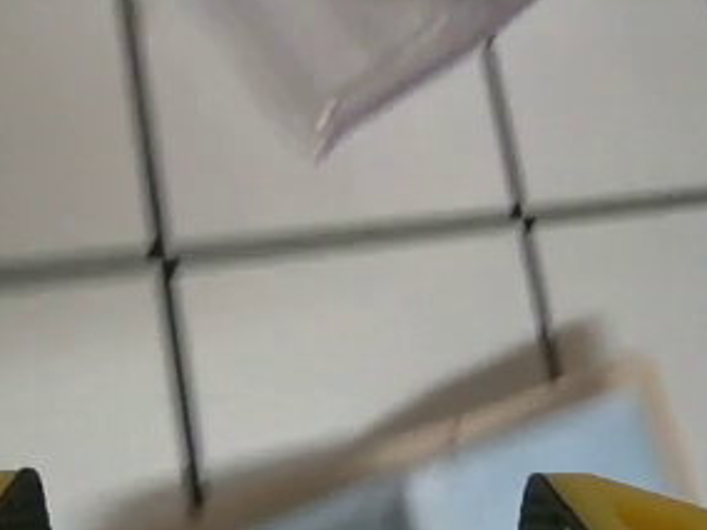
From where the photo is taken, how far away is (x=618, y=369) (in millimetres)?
267

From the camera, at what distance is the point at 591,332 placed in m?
0.265

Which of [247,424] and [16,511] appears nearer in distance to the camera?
[16,511]

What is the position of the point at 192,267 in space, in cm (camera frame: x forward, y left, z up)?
(20.7, 3.4, 0.0)

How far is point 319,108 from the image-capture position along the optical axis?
9.01 inches

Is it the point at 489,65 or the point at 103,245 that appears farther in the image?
the point at 489,65

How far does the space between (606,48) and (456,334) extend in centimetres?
10.2

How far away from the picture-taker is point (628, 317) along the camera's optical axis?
27.3 centimetres

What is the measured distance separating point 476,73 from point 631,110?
57mm

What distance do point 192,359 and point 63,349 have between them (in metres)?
0.027

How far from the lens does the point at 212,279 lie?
0.686 feet

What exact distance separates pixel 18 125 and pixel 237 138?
49 millimetres

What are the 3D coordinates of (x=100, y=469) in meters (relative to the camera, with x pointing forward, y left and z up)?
(0.191, 0.049, -0.039)

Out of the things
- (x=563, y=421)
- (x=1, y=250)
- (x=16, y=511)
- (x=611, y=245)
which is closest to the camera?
(x=16, y=511)

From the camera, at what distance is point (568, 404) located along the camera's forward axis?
0.251 meters

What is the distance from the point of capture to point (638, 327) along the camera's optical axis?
275mm

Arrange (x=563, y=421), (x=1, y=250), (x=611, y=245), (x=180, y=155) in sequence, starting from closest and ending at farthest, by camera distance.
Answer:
(x=1, y=250)
(x=180, y=155)
(x=563, y=421)
(x=611, y=245)

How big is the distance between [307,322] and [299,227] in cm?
2.1

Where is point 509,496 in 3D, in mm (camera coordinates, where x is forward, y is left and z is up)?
(233, -35, -52)

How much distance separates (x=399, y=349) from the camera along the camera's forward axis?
0.232 m

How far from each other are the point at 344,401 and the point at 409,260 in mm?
38

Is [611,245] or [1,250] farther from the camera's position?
[611,245]

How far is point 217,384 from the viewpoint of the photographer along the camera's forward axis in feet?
0.678
